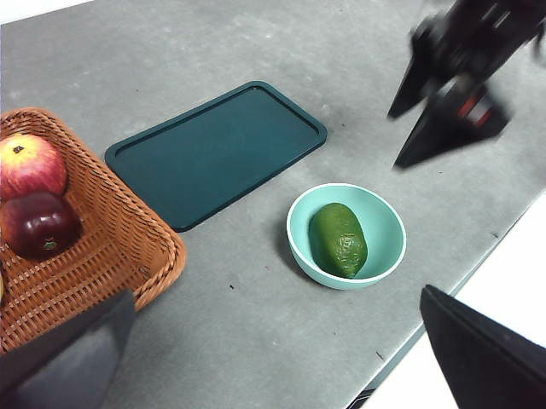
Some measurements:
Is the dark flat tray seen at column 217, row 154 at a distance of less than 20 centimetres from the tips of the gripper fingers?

no

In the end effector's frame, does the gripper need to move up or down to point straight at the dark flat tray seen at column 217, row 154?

down

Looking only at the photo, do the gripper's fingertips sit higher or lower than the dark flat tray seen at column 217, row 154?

lower

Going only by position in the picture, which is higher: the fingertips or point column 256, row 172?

point column 256, row 172

